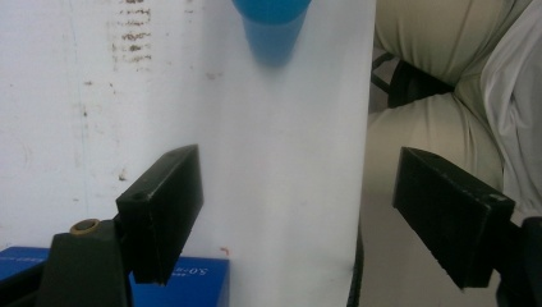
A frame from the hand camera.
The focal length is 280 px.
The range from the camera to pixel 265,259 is thirty-one centimetres.
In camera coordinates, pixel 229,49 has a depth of twenty-eight centimetres.
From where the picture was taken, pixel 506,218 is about seven centimetres away.
